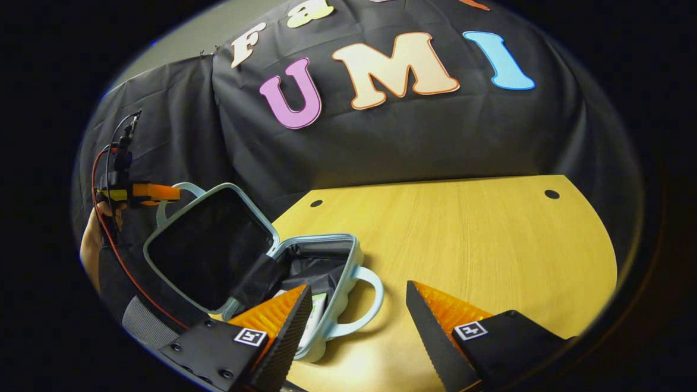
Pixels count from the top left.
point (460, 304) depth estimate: 3.5 inches
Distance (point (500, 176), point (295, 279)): 30.6 inches
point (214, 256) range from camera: 13.2 inches
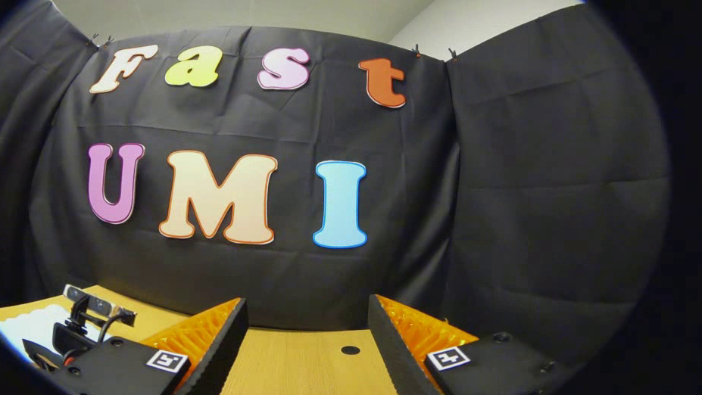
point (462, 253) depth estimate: 33.8 inches
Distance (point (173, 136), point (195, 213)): 11.8 inches
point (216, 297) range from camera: 24.1 inches
